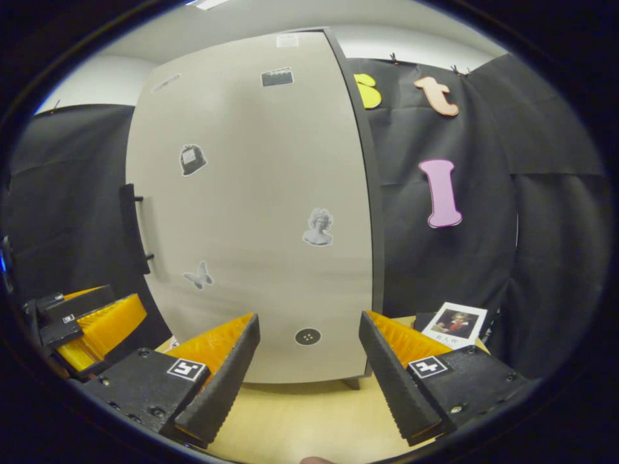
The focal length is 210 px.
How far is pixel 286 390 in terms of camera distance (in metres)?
0.339

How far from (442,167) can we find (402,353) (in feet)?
2.537

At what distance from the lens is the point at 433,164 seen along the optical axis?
24.49 inches

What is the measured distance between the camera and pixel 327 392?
1.081ft

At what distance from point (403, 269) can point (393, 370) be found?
27.07 inches

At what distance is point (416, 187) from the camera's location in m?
0.649

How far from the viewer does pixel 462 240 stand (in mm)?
627

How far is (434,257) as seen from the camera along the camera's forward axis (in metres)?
0.658

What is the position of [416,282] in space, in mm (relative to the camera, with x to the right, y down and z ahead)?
(401, 212, 680)

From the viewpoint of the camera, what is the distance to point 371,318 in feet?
0.426

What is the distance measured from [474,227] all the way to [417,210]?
10.43 inches

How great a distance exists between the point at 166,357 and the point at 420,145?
0.858 meters

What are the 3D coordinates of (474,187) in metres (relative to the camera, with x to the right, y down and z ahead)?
(0.635, -0.200, 0.590)

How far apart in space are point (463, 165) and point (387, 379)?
0.844 meters

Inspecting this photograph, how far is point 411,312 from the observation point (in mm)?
694

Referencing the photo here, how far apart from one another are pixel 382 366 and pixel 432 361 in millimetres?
31

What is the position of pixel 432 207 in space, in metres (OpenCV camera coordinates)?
(0.439, -0.103, 0.642)

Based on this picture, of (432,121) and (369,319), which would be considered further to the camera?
(432,121)

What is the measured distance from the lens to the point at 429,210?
0.646 meters

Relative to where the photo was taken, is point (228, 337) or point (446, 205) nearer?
point (228, 337)

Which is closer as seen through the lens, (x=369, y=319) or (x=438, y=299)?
(x=369, y=319)
